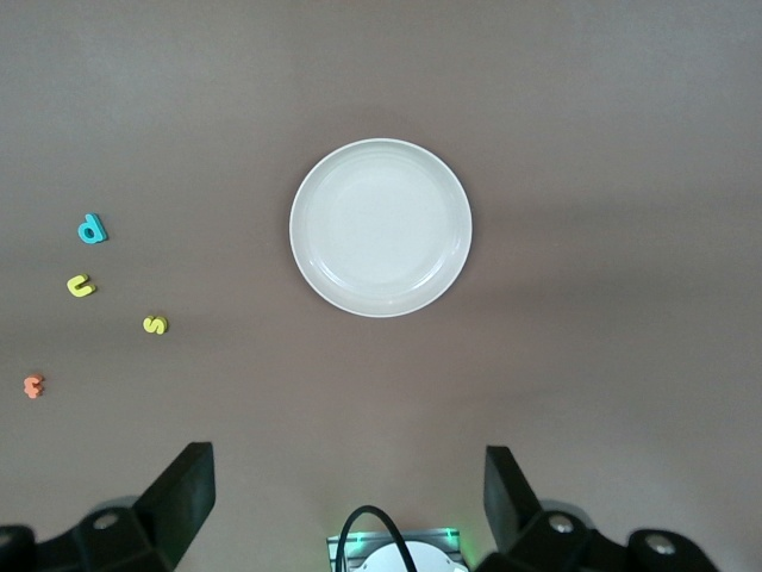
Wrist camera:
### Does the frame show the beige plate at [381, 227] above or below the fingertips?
The beige plate at [381, 227] appears above the fingertips in the frame.

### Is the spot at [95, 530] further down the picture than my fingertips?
Yes.

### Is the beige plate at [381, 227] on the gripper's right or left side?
Right, judging by the image.

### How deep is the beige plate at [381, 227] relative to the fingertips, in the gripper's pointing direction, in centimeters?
36.8cm or so.

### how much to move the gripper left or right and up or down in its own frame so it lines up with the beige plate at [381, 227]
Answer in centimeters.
It's 1.1cm right and 8.6cm up.

